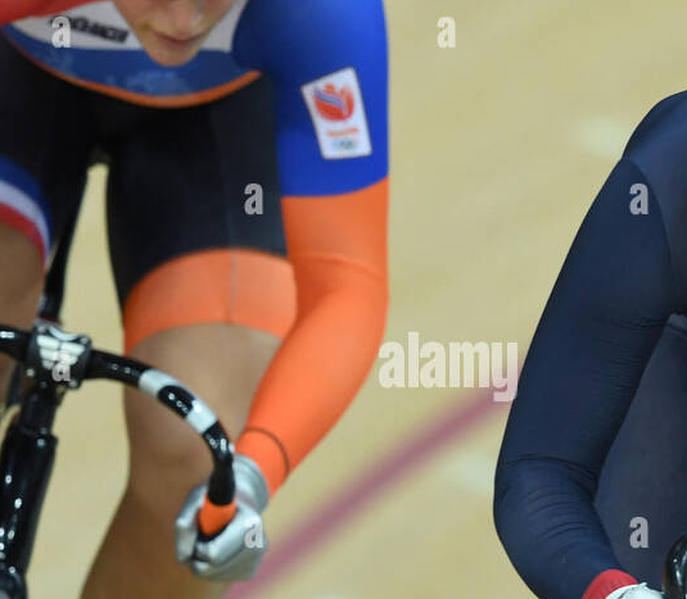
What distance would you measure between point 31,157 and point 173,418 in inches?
15.3

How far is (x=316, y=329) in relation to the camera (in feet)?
17.3

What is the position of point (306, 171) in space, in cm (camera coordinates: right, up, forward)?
(-5, 16, 534)

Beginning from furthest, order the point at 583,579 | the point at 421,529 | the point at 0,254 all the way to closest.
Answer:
the point at 421,529, the point at 0,254, the point at 583,579

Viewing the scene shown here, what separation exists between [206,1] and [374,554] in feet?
8.76

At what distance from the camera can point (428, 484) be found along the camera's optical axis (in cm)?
765

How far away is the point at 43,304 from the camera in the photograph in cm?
561

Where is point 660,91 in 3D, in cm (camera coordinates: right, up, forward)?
(65, 43, 891)

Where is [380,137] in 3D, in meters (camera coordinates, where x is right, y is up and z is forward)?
(0.05, 0.20, 5.39)

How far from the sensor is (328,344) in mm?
5257

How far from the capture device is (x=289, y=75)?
5.31m

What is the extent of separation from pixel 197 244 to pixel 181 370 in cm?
22

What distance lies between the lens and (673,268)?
14.3 ft

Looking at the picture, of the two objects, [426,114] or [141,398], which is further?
[426,114]

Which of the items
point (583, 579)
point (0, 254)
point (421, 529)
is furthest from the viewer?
point (421, 529)

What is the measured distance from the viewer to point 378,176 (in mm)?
5398

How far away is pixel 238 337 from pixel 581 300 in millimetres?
1231

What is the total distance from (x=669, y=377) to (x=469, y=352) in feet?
11.0

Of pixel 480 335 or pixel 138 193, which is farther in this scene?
pixel 480 335

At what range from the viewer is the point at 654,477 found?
4.70 meters

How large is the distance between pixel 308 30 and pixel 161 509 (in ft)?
2.16

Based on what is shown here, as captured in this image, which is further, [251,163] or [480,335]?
[480,335]

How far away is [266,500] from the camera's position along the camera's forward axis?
16.3 ft
